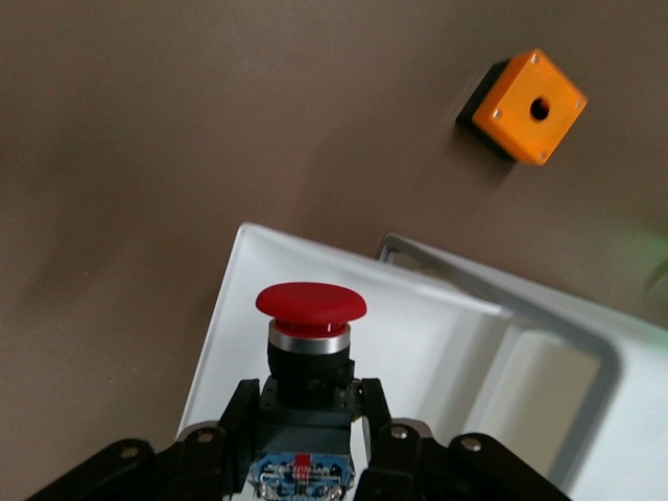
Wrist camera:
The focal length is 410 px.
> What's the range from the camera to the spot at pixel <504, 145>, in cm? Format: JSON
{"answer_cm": 39.4}
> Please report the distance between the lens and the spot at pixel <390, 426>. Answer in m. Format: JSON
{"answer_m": 0.118}
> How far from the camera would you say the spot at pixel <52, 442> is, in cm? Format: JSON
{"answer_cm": 41.2}
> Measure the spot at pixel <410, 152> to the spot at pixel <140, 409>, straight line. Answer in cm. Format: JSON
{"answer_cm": 39.2}
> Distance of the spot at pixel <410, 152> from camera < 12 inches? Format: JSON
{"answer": false}
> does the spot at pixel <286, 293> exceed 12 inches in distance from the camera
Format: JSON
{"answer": false}
